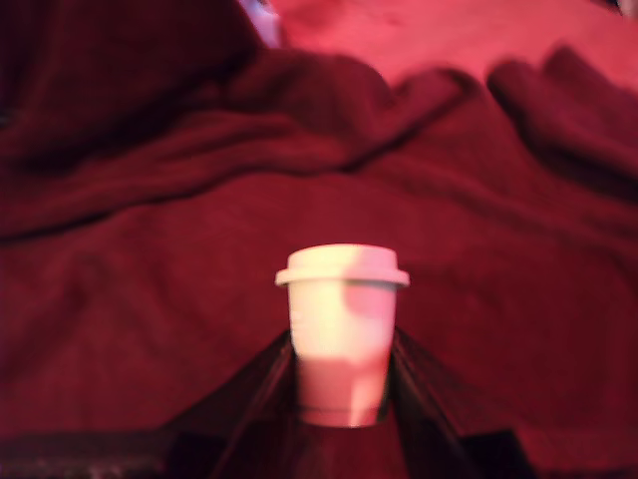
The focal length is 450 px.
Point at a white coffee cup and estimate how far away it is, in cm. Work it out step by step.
Location: (342, 284)
Edges: (341, 244), (341, 426)
Apparent size = 426 - 244 = 182 px
Physical size ≈ 4.2 cm
Depth = focal length × physical size / apparent size = 450 × 4.2 / 182 = 10.4 cm
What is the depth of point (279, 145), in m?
0.269
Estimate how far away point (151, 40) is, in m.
0.227
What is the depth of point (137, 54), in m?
0.227
